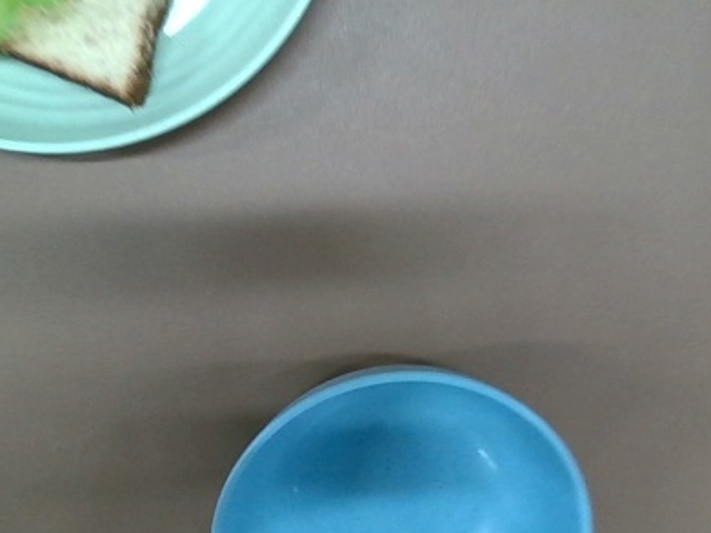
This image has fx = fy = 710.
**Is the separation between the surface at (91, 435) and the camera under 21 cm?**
no

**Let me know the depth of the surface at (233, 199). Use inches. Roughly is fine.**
10 in

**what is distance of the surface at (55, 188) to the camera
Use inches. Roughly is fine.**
10 in

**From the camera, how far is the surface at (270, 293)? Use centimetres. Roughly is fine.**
27 cm

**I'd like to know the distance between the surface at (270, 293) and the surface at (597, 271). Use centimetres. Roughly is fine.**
13 cm

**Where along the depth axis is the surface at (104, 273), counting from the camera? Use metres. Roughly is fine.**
0.27 m

